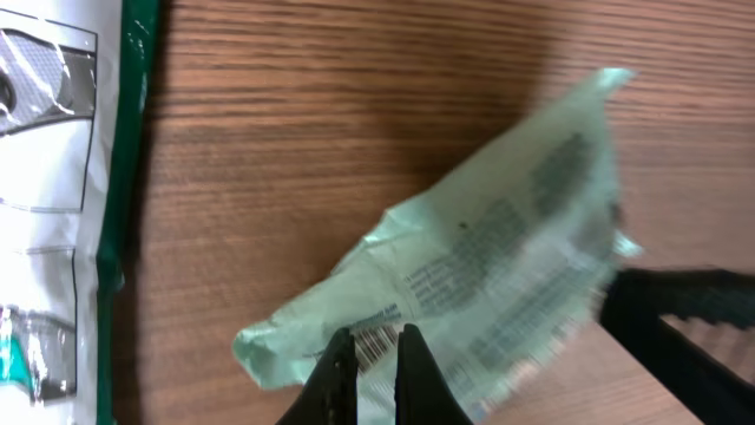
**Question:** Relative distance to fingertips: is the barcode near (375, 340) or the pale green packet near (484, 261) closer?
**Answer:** The closer one is the barcode.

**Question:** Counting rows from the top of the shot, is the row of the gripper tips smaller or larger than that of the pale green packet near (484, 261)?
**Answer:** The row number is larger for the gripper tips.

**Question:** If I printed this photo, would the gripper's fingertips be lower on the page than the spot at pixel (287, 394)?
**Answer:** No.

